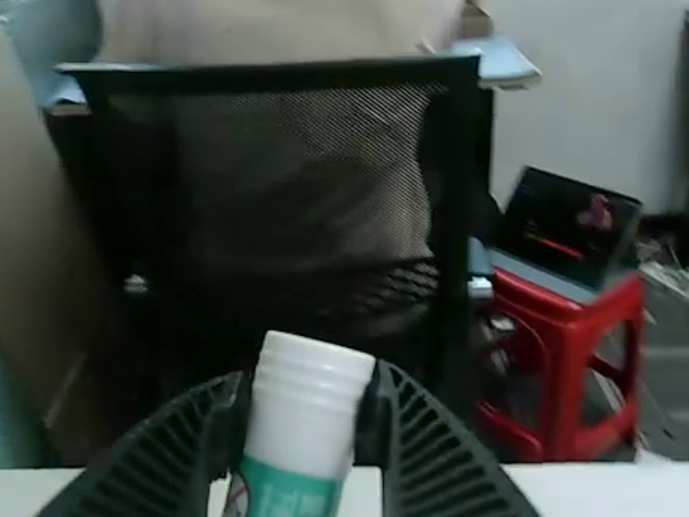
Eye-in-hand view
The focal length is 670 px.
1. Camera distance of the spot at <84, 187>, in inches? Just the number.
62.7
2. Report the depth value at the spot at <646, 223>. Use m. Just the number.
2.583
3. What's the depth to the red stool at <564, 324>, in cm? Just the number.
131.1
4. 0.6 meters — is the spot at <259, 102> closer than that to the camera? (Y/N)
N
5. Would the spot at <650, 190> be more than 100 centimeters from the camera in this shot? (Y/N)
Y
